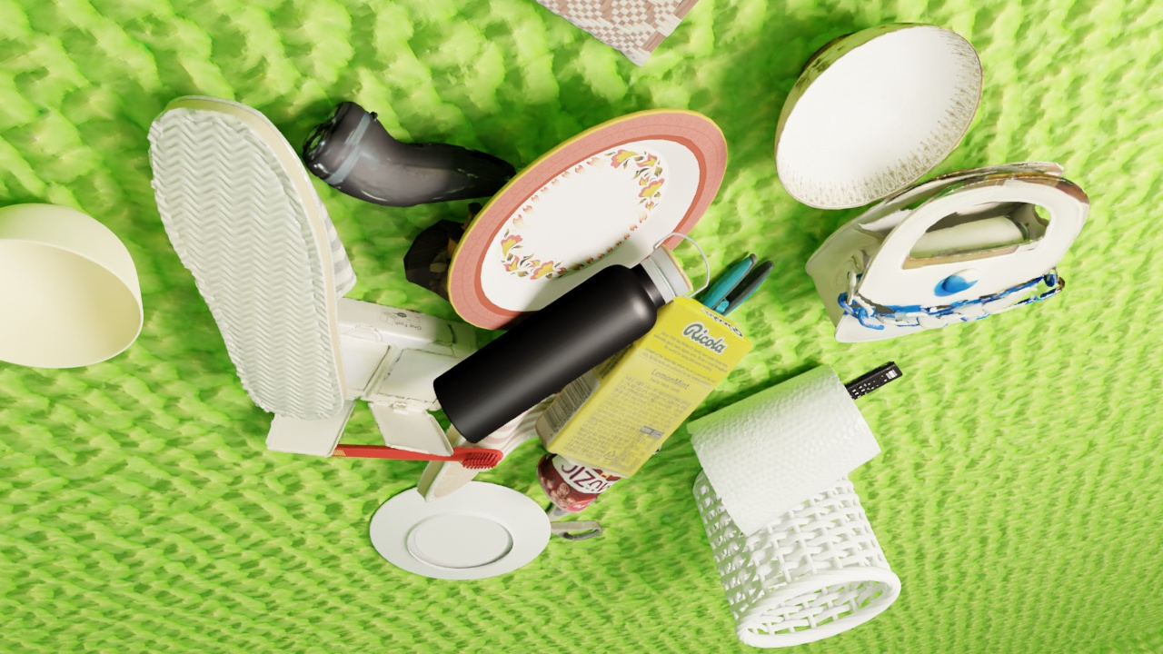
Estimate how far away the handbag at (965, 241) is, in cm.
66.8
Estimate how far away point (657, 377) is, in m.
0.72
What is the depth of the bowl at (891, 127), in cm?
58.0
